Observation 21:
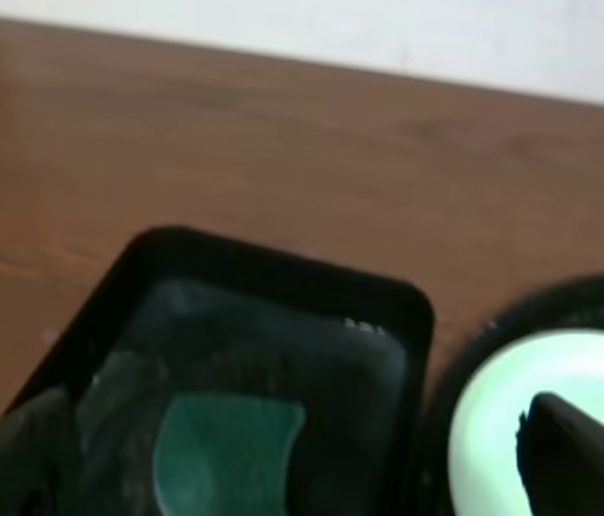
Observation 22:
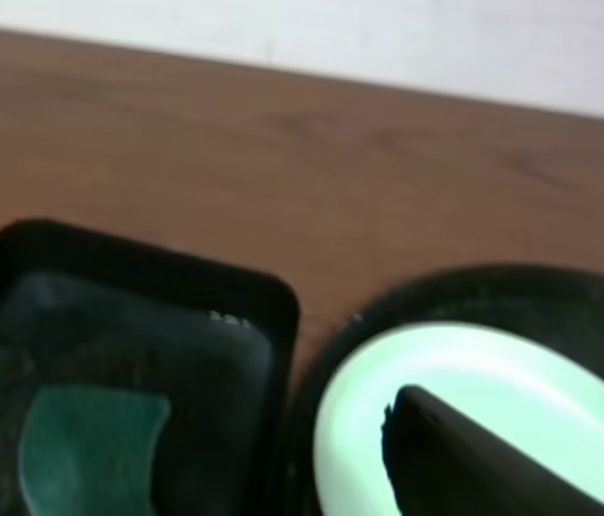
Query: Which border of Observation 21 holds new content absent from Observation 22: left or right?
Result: Left
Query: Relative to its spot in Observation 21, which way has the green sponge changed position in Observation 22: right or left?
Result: Left
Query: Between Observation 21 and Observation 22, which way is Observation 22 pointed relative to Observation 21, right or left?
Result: Right
